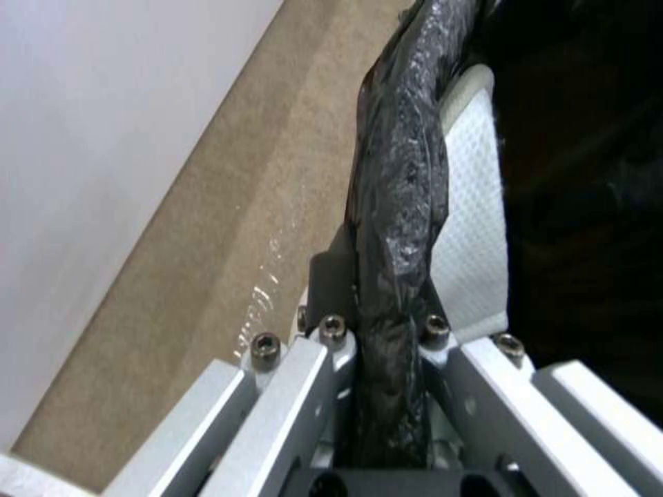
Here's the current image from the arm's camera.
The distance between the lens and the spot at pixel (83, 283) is 473mm.
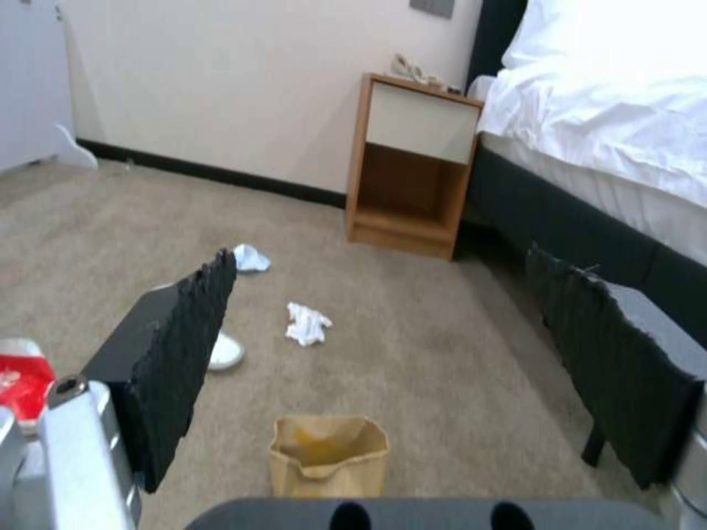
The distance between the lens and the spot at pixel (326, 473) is 527mm.
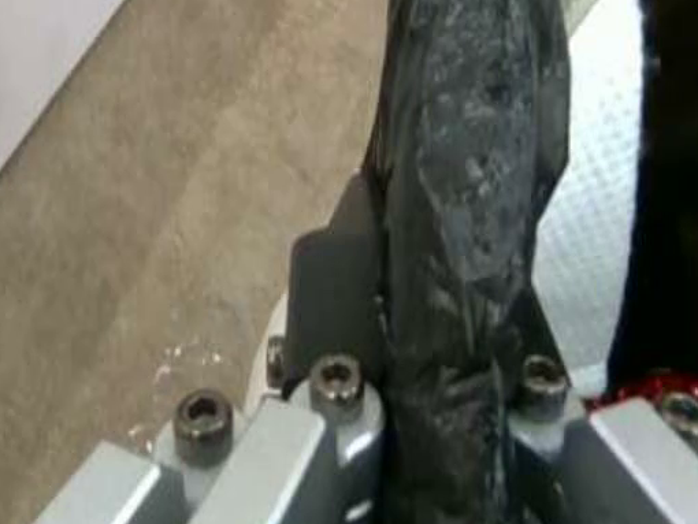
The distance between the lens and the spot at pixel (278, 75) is 724mm.
